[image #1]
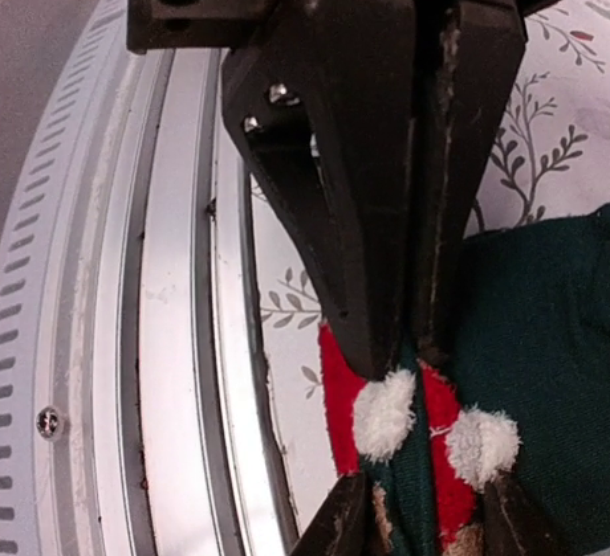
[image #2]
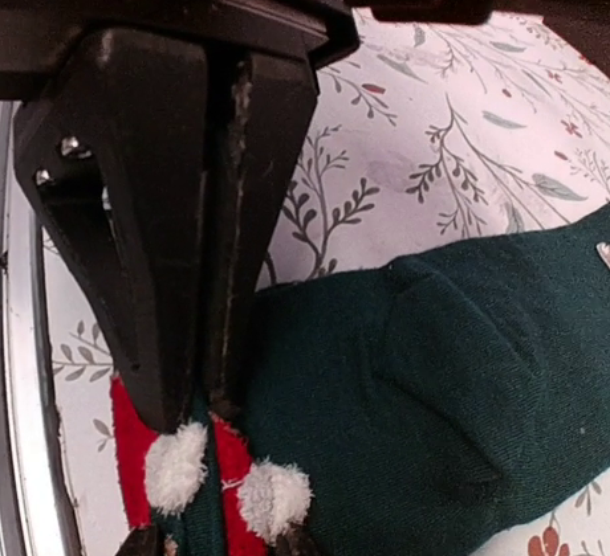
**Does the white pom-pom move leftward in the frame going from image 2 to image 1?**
no

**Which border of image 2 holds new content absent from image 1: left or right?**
right

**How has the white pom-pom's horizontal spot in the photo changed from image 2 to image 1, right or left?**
right

